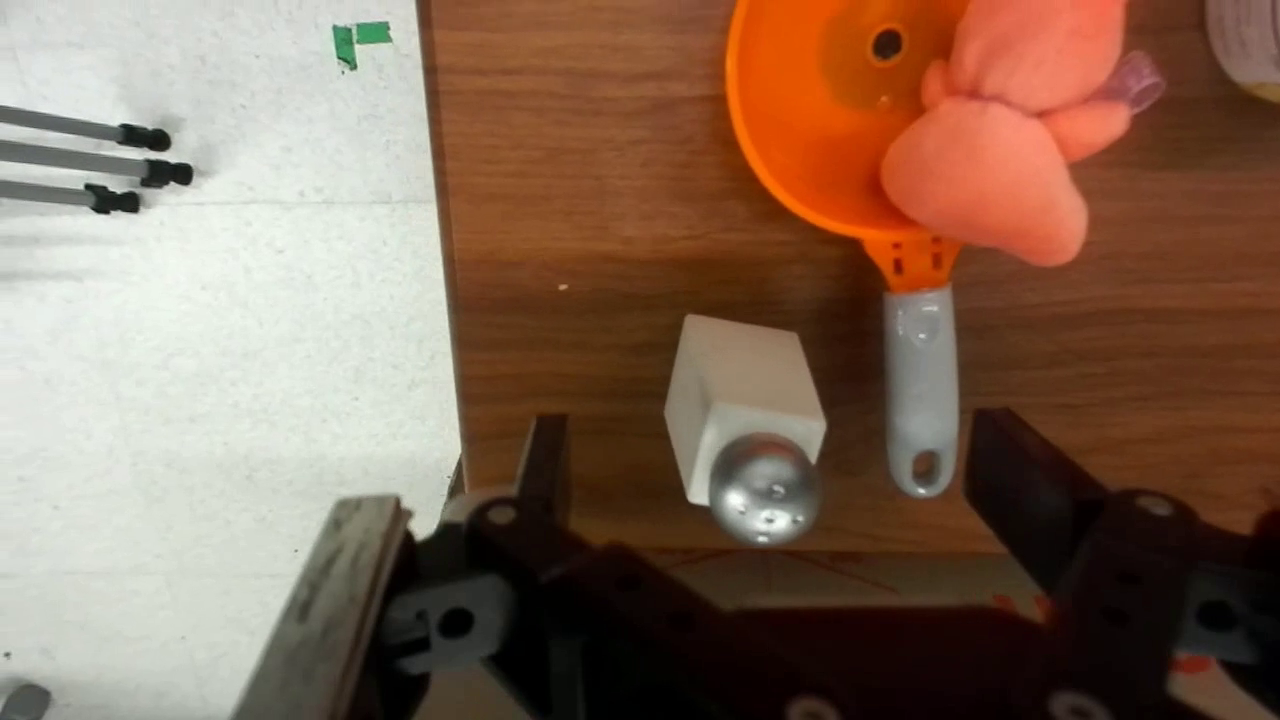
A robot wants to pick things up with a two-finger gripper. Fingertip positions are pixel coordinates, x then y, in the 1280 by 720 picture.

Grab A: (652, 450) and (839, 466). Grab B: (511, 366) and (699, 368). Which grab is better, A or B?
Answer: A

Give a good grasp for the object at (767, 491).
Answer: [[636, 462], [863, 408]]

